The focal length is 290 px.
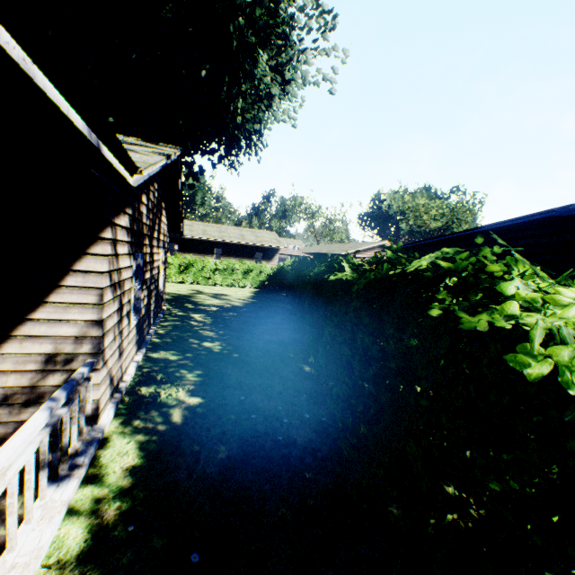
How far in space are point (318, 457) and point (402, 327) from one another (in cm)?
257

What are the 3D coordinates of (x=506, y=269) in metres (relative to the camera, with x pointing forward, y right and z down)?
(1.81, 1.38, -0.11)

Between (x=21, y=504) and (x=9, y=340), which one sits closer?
(x=21, y=504)

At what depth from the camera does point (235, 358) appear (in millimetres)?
8000

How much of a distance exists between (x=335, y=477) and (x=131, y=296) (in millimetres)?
4988

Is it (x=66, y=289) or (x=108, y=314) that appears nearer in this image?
(x=66, y=289)

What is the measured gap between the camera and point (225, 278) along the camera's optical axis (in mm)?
24922

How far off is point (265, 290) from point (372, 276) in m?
22.3

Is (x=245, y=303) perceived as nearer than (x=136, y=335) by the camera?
No

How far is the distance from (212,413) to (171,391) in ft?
3.65

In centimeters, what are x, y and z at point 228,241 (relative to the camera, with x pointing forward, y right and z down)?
(3375, -691, -543)

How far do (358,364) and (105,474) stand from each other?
3.47 metres

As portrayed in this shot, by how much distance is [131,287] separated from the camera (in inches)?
231

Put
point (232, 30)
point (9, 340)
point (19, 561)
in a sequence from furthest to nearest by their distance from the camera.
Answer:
point (232, 30), point (9, 340), point (19, 561)

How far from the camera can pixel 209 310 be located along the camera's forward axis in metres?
14.4

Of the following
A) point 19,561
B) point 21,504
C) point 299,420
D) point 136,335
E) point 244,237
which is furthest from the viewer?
point 244,237

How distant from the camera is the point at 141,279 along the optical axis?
272 inches

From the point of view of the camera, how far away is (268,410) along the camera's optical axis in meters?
5.47

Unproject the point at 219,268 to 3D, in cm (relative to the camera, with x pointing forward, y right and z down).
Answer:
(2467, -582, -166)

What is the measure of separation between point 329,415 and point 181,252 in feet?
104

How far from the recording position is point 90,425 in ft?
13.5

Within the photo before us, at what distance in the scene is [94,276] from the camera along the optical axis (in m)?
3.97

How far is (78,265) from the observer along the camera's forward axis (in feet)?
12.8
